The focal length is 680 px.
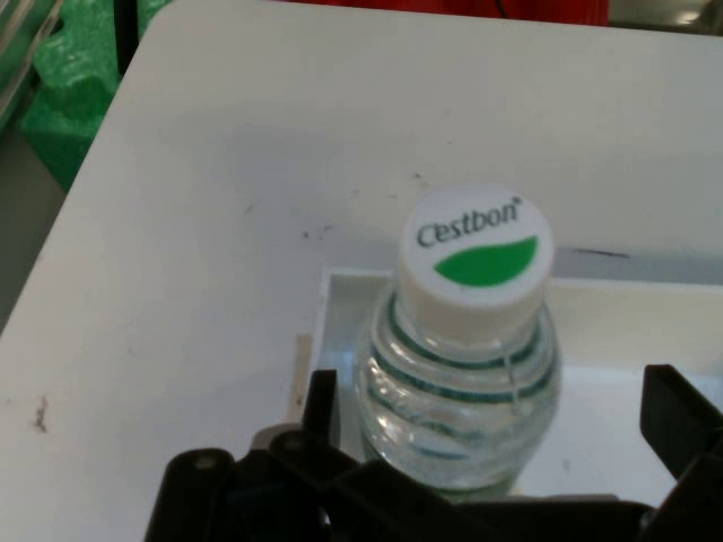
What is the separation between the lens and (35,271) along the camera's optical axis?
370 millimetres

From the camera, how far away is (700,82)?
0.405 m

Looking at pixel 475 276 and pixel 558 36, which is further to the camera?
pixel 558 36

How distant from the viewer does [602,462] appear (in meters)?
0.299

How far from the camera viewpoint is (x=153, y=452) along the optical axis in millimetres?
318

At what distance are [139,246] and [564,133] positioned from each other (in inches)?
9.70

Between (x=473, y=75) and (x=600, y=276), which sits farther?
(x=473, y=75)

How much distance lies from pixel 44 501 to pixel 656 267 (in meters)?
0.312

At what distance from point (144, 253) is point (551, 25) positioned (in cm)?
28.6

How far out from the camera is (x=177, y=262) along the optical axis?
0.368 metres

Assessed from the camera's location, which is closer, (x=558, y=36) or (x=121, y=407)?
(x=121, y=407)

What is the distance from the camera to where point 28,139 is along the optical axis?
56.1cm

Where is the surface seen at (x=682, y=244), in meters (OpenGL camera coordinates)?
(0.164, 0.013, -0.354)

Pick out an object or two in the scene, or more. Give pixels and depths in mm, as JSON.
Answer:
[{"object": "white cap", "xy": [477, 254], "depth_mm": 137}]

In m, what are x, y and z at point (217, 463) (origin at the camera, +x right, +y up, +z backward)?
(-0.026, -0.035, -0.123)

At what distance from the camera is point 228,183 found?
39.1cm

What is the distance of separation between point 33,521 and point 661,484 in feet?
0.898

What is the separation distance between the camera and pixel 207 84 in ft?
1.411
